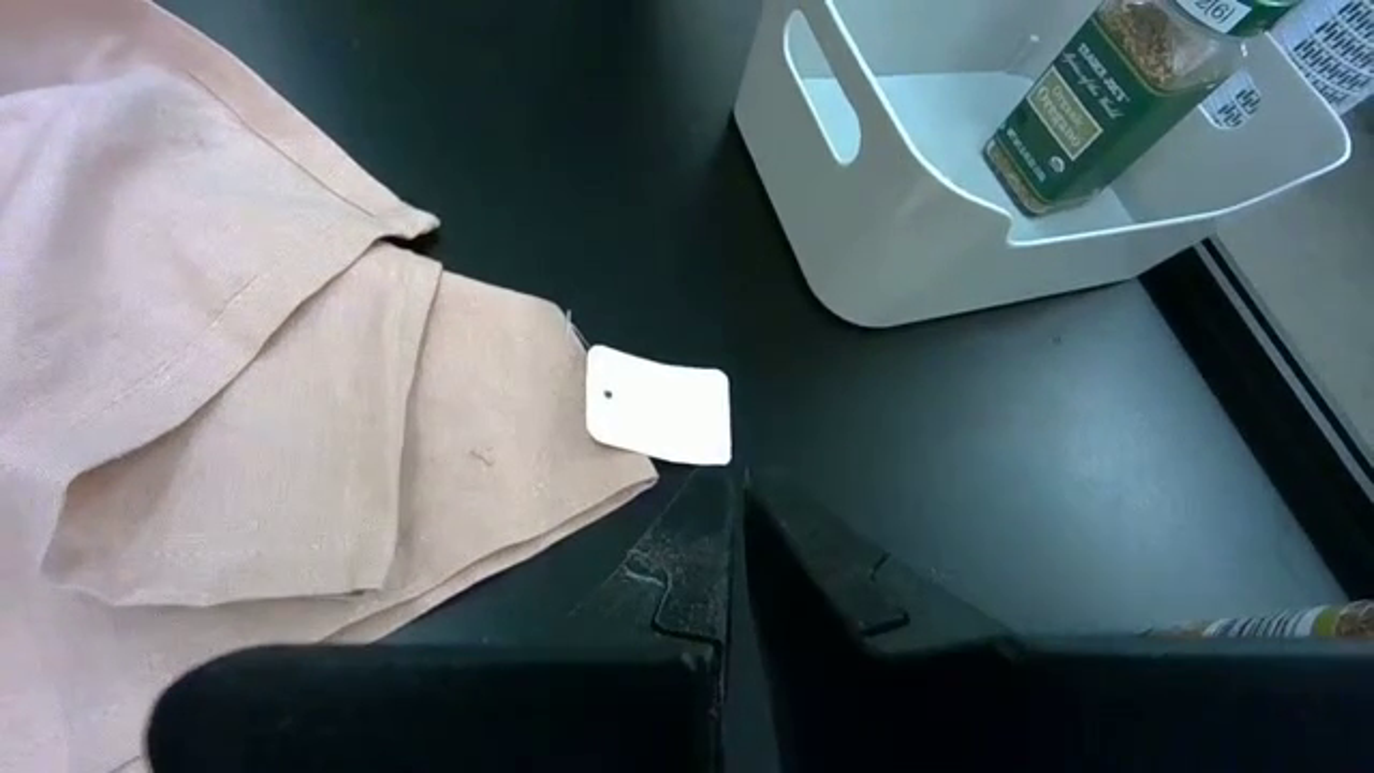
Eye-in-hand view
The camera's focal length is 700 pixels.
- Which way should the camera pan to bring the green-lidded jar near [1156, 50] to the centre of the view, right or left?
= right
- If something is placed just left of the white tag near [655, 404] in the picture, is it on the side of the white tag near [655, 404] that faces the green-lidded jar?
= no
- Printing this photo line by line beginning at the top, would the white tag near [655, 404] start printing later than the green-lidded jar?
= yes
- Plotting raw top-origin pixel (x, y) centers on a standard y-up chart, which point sits nearer the chart's bottom, the green-lidded jar or the white tag near [655, 404]?
= the green-lidded jar
